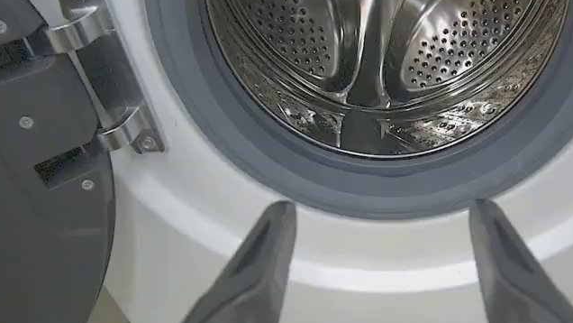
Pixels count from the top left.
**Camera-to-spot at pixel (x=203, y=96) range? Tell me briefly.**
That's 36.9 cm.

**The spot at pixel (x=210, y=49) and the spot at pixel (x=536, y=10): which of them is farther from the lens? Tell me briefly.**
The spot at pixel (x=536, y=10), by depth.

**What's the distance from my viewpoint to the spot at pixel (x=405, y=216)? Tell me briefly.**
40.1 cm from the camera.

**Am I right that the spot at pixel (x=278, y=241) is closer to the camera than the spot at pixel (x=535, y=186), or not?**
Yes

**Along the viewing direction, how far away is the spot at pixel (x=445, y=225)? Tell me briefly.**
I'd say 39.9 cm.

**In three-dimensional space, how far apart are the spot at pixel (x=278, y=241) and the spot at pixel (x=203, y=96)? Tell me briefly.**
About 28.5 cm apart.

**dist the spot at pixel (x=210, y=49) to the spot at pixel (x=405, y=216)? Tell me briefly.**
Best guess: 22.2 cm.

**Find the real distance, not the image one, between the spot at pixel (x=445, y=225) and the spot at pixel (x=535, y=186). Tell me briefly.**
The distance is about 9.0 cm.

